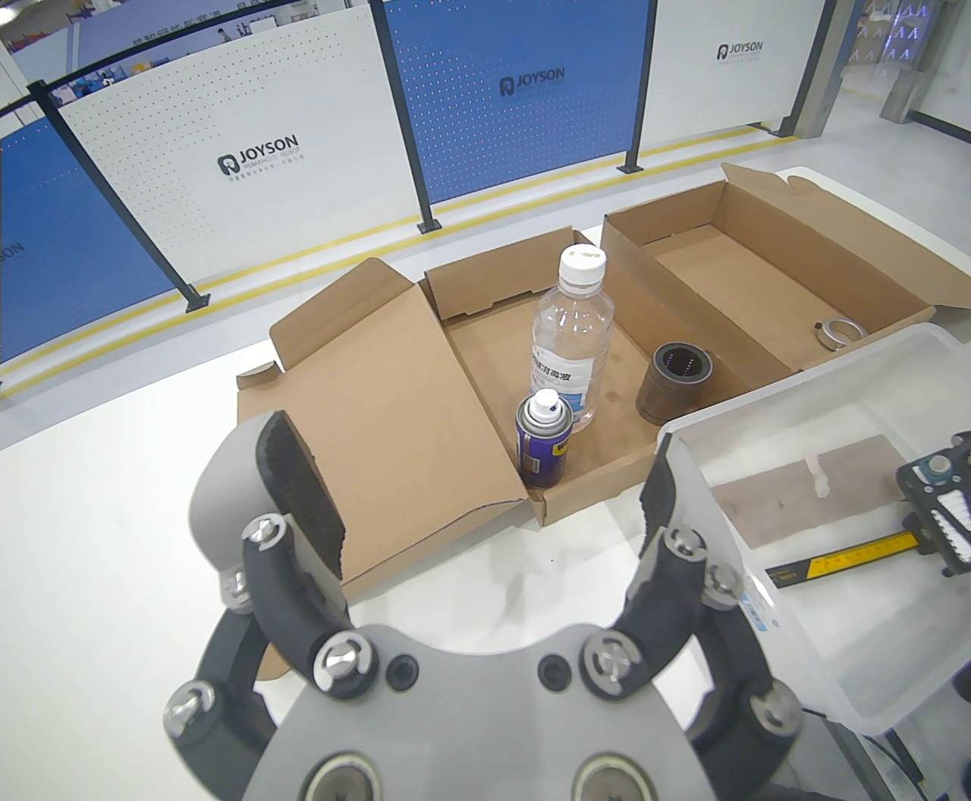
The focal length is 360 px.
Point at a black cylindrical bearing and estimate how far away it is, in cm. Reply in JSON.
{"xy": [671, 378], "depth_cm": 31.4}
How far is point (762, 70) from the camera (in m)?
2.15
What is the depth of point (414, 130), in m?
1.90
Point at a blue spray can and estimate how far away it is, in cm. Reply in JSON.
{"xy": [543, 442], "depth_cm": 27.3}
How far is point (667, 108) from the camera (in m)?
2.21
